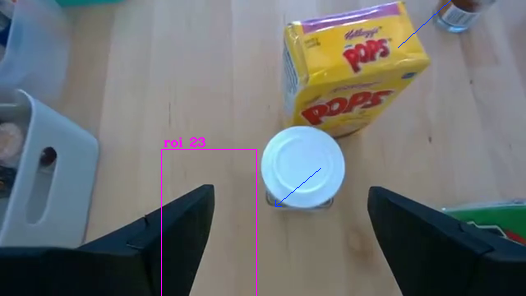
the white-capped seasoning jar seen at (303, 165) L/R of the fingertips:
right
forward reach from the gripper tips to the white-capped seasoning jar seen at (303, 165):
3.4cm
